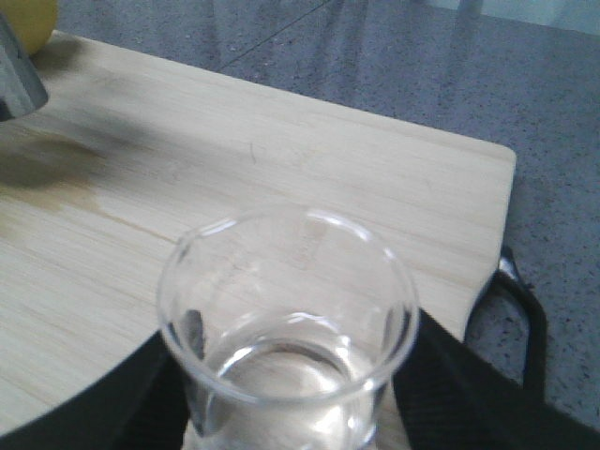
The estimated depth of the spot at pixel (x=277, y=217) from the camera is 0.102 meters.
In camera coordinates, the spot at pixel (x=117, y=404) has a depth of 0.073 meters.
In camera coordinates, the spot at pixel (x=359, y=272) has a depth of 0.111 meters.
From the lens, the spot at pixel (x=211, y=210) is about 0.195 meters away.
Compared with the spot at pixel (x=526, y=183), the spot at pixel (x=172, y=35) is farther from the lens by 0.145 meters.
Straight-line distance, the spot at pixel (x=398, y=43) to the spot at pixel (x=117, y=404): 0.417 meters.
The scene depth at the spot at pixel (x=398, y=43) is 0.426 meters.
The spot at pixel (x=172, y=35) and the spot at pixel (x=526, y=183) sit about 0.312 meters from each other.
